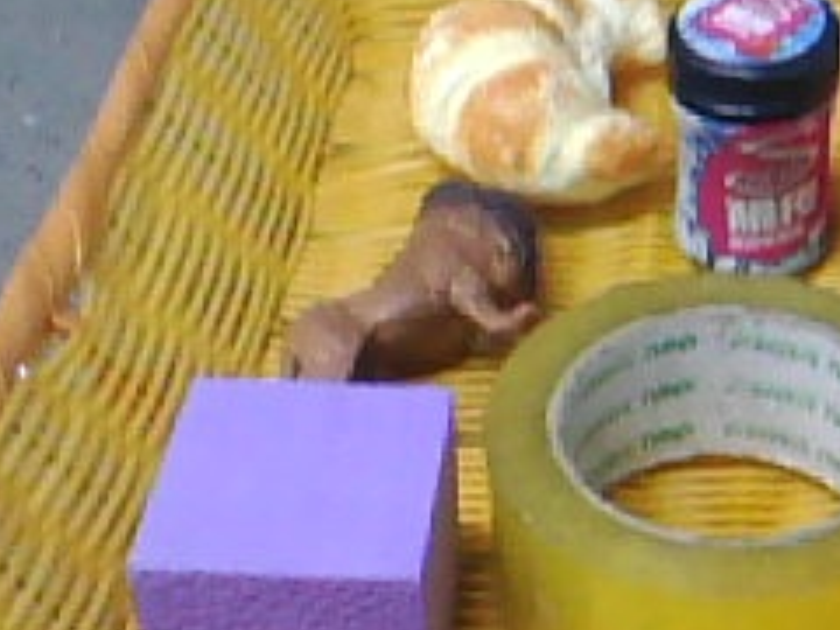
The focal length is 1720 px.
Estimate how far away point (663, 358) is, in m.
0.425
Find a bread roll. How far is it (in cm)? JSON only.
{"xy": [516, 64], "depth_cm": 51.5}
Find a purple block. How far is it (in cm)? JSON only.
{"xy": [299, 537], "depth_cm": 34.9}
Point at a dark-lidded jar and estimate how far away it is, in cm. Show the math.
Position in the image: (757, 33)
Edges: (680, 122), (831, 122)
Span in pixels = 831 − 680 = 151 px
True span ≈ 4.1 cm
Depth = focal length × true span / span in pixels = 1720 × 4.1 / 151 = 46.7 cm
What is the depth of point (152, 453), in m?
0.441
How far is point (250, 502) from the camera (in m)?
0.355
